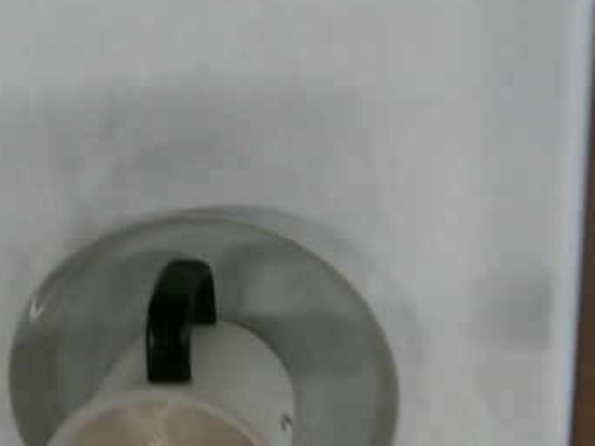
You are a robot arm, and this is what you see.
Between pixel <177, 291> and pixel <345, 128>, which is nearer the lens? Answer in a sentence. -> From the camera's viewpoint, the closer of pixel <345, 128> and pixel <177, 291> is pixel <177, 291>.
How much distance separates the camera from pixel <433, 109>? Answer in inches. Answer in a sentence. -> The depth of pixel <433, 109> is 11.1 inches.
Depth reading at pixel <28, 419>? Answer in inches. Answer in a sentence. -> The z-distance from the camera to pixel <28, 419> is 12.4 inches.
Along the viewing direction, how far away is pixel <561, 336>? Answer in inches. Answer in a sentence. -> The z-distance from the camera to pixel <561, 336> is 11.8 inches.
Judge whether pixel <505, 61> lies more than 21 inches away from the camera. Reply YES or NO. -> NO
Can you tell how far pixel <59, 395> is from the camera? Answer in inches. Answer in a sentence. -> From the lens, pixel <59, 395> is about 12.3 inches away.
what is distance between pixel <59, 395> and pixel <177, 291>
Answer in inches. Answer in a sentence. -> The estimated distance from pixel <177, 291> to pixel <59, 395> is 4.3 inches.
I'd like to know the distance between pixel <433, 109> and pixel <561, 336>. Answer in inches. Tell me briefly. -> Straight-line distance, pixel <433, 109> to pixel <561, 336>: 4.7 inches.
